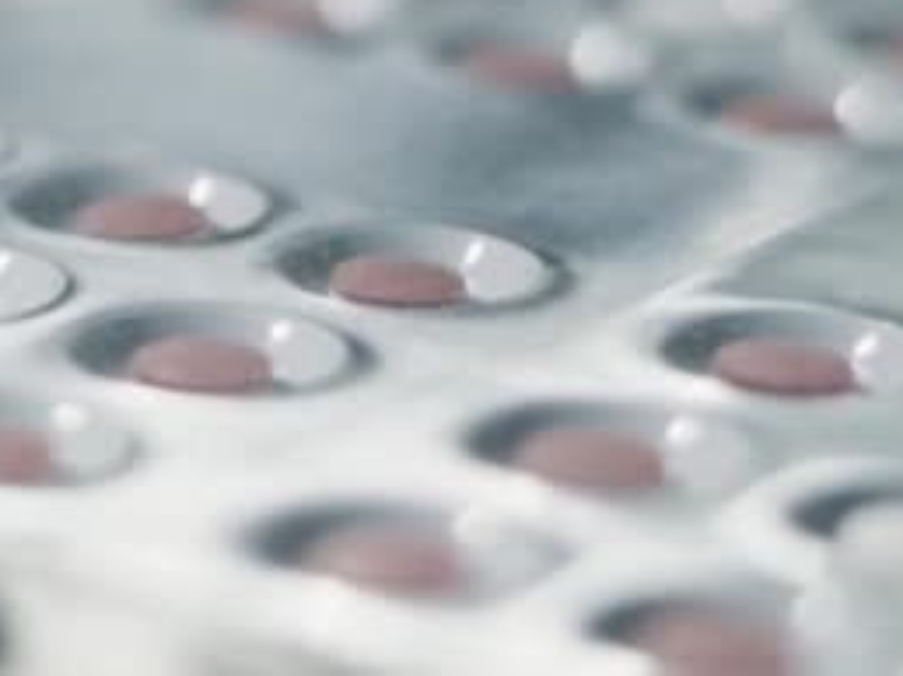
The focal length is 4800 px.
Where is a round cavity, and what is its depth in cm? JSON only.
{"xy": [407, 551], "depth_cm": 18.1}
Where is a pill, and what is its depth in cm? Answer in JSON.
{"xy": [589, 460], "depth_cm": 18.9}
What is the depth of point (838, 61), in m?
0.24
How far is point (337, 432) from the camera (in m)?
0.19
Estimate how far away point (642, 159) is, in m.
0.23
